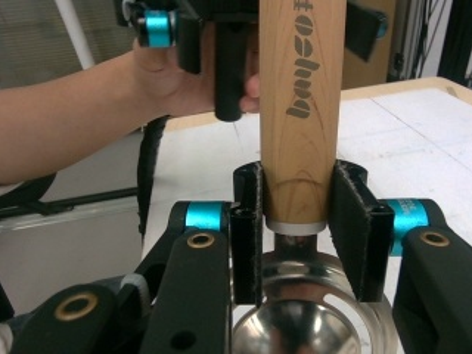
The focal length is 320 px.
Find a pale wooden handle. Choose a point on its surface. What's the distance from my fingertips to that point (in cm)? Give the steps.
Where the fingertips would meet: at (289, 195), depth ≈ 11.2 cm
Pale wooden handle: at (301, 24), depth ≈ 8.8 cm
Forward = object depth − fingertip depth = 8.8 − 11.2 = -2.4 cm
Right of the fingertips ≈ 0.2 cm
Down from the fingertips ≈ -4.8 cm
Distance = √(forward² + right² + down²) = √((-2.4)² + 0.2² + (-4.8)²) = 5.4 cm
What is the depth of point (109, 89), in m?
0.262
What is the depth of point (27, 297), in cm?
117.6
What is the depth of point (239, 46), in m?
0.226
